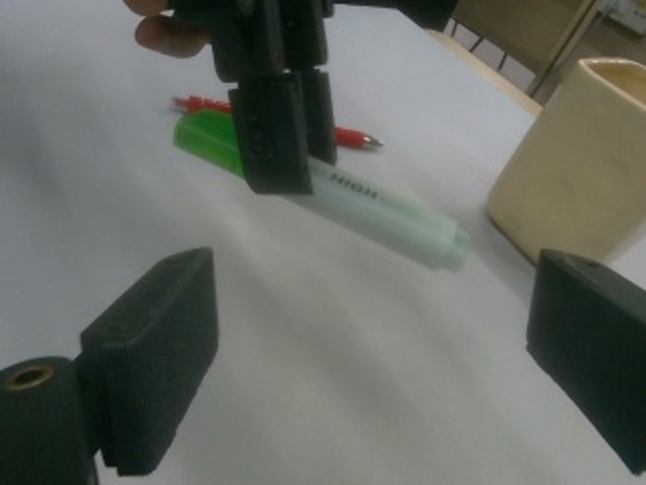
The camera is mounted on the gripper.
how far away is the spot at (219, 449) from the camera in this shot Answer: Close to 16.0 cm.
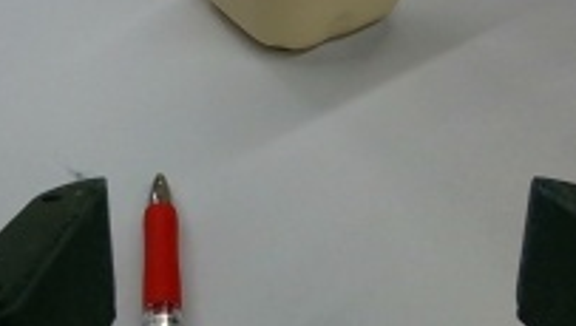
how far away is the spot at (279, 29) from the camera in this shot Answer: Close to 26.4 cm.
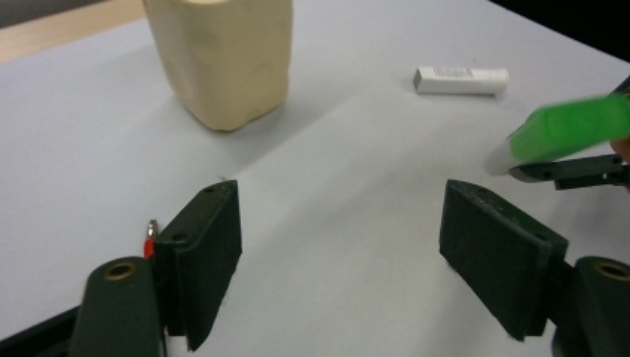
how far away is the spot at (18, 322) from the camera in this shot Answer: Close to 17.6 cm.
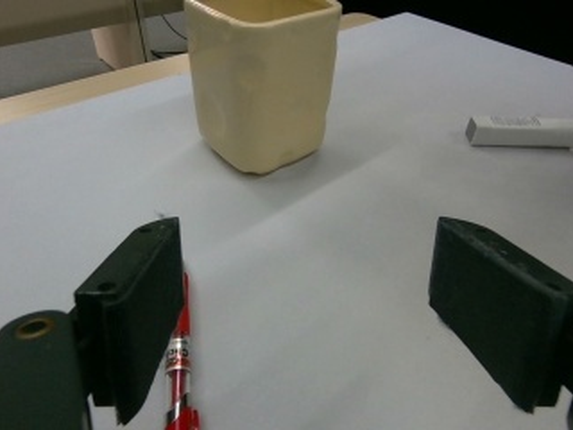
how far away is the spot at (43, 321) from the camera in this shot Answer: Close to 6.3 cm.
